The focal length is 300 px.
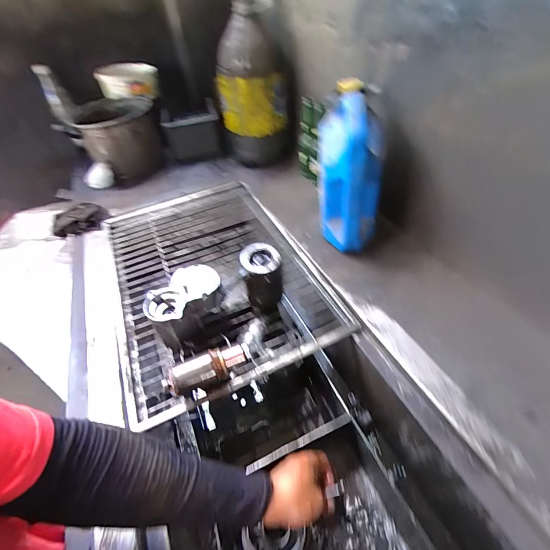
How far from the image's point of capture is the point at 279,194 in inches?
37.16

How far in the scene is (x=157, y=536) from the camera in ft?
1.261

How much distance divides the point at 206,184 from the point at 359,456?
85.0cm

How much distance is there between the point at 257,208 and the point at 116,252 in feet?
1.305

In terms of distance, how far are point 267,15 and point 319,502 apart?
105.3 cm

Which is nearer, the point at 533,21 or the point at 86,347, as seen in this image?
the point at 533,21

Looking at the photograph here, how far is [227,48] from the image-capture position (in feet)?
2.754

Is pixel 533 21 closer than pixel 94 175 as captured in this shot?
Yes

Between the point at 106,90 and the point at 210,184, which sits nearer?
the point at 210,184

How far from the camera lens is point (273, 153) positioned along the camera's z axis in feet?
3.392

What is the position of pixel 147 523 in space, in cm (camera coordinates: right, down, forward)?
(-13.8, 26.8, 32.5)

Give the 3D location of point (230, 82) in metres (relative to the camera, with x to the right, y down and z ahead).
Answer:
(-0.126, -0.542, 0.851)

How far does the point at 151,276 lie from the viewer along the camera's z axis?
0.703 metres

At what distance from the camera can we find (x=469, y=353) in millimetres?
511

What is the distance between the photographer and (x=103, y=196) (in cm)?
106.3

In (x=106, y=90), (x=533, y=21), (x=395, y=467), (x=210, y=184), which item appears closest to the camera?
(x=533, y=21)

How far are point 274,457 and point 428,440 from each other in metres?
0.242

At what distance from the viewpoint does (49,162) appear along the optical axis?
1.345 m

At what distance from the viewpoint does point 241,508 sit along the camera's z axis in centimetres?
35.2

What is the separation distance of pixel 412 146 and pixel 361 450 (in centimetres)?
60.7

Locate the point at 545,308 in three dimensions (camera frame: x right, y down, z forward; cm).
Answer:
(43.1, 5.4, 48.0)

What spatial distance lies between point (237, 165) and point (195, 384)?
31.68 inches

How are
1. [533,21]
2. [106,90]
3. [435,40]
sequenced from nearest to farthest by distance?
[533,21]
[435,40]
[106,90]
